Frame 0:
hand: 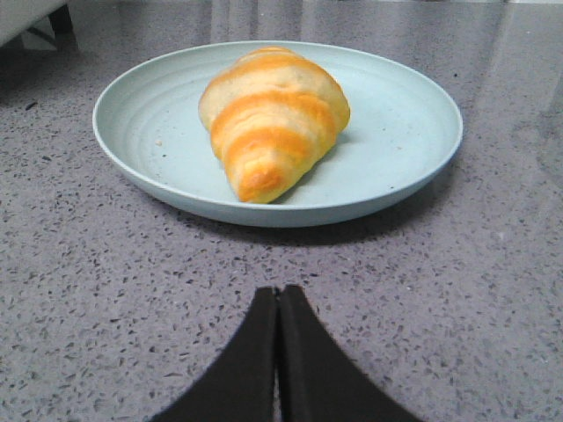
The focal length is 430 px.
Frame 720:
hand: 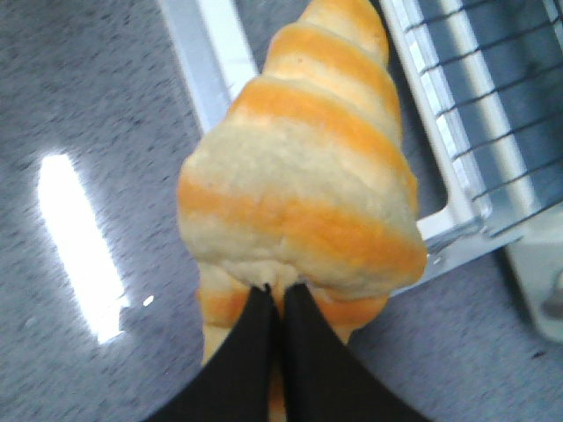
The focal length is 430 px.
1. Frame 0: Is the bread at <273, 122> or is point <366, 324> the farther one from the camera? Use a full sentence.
For the bread at <273, 122> versus point <366, 324>, the deeper object is the bread at <273, 122>.
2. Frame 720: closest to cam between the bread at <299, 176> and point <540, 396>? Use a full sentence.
Looking at the bread at <299, 176> and point <540, 396>, what sits nearer the lens is the bread at <299, 176>.
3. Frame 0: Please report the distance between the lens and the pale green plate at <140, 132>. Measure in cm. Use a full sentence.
The scene depth at the pale green plate at <140, 132> is 25.4cm.
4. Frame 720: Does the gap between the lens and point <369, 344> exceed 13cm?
Yes
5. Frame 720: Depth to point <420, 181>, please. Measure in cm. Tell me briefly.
The camera is separated from point <420, 181> by 30.2cm.
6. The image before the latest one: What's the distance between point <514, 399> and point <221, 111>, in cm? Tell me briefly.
Going straight from point <514, 399> to point <221, 111> covers 17.3cm.
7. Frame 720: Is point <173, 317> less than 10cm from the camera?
No
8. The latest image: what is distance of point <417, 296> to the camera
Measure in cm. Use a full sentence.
Relative to the camera, point <417, 296> sits at a depth of 29.3cm.
